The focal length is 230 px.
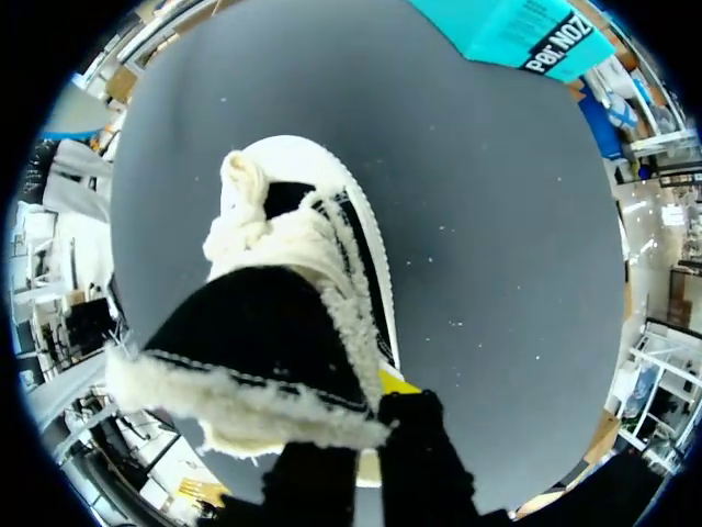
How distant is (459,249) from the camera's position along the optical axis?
6.56 inches

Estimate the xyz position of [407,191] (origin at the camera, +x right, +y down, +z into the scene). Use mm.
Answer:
(31, -66, 161)

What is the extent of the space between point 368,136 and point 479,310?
0.544ft

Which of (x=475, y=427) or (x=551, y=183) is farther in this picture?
(x=475, y=427)

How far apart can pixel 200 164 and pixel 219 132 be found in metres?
0.04

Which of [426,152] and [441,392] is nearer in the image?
[426,152]

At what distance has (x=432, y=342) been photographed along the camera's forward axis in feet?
0.57

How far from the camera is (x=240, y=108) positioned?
0.484 ft

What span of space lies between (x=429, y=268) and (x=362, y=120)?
0.13m

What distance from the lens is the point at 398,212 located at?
16.3cm

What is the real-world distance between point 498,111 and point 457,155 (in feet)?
0.28

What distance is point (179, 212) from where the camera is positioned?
0.514ft

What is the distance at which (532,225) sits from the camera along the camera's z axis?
166 millimetres

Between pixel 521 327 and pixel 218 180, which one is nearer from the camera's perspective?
pixel 218 180

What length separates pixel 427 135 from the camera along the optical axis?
0.16 m

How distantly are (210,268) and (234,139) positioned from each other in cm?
11.6

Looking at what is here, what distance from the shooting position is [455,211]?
0.16m

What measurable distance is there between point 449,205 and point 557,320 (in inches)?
6.71

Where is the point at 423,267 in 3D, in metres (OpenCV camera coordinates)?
(0.043, -0.010, 0.167)

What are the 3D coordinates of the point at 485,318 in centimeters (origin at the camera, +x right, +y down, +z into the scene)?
(10.0, 3.2, 17.3)

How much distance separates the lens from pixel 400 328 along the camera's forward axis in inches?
6.75
